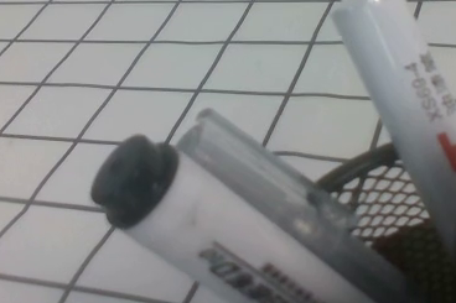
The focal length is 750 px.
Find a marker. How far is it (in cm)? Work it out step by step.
Position in the image: (413, 99)
Opposite edges: (388, 129), (453, 97)
Apparent span = √((453 - 388)² + (129 - 97)²) = 72 px
Actual span ≈ 1.4 cm
Distance = focal length · actual span / apparent span = 750 · 1.4 / 72 = 14.6 cm
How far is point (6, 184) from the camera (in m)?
0.34
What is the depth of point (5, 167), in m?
0.35
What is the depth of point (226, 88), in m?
0.36
